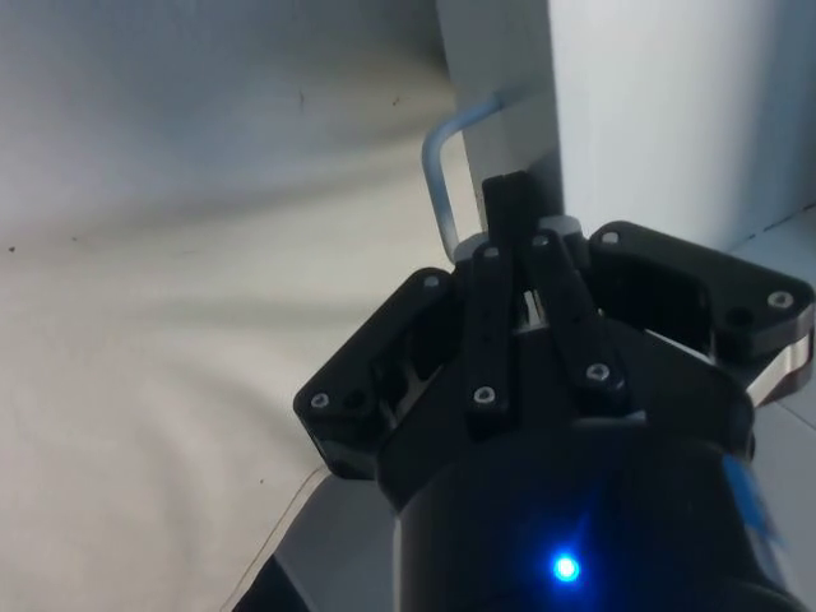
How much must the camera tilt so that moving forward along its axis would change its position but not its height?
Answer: 38°.
